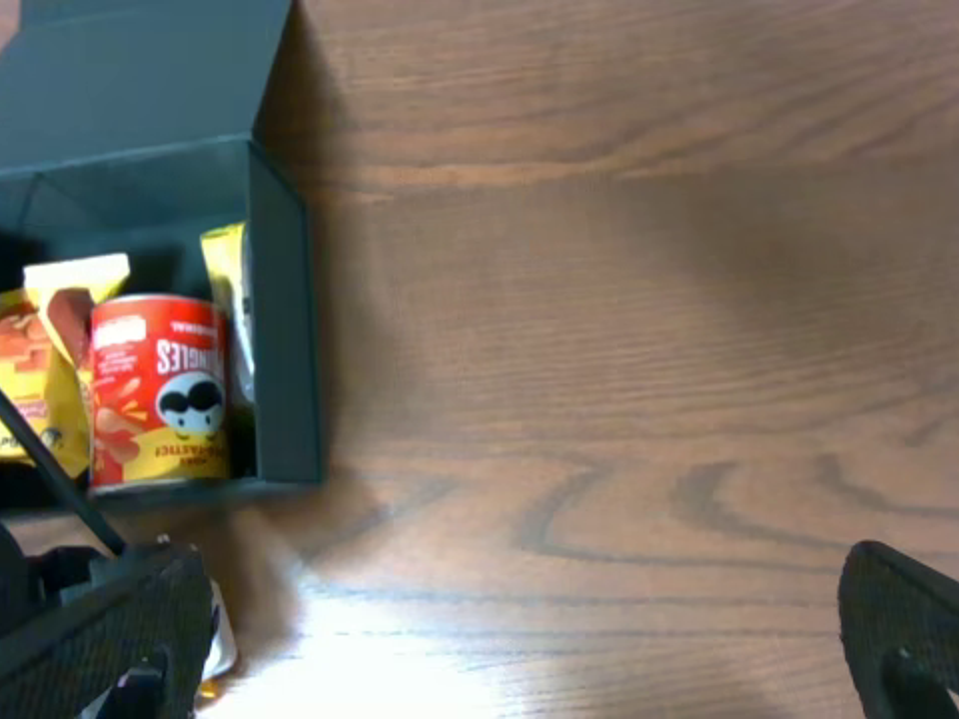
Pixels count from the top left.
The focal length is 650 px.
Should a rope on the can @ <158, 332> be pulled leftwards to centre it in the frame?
No.
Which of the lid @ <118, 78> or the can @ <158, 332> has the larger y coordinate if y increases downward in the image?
The can.
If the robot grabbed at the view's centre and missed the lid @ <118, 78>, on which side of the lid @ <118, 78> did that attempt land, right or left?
Right.
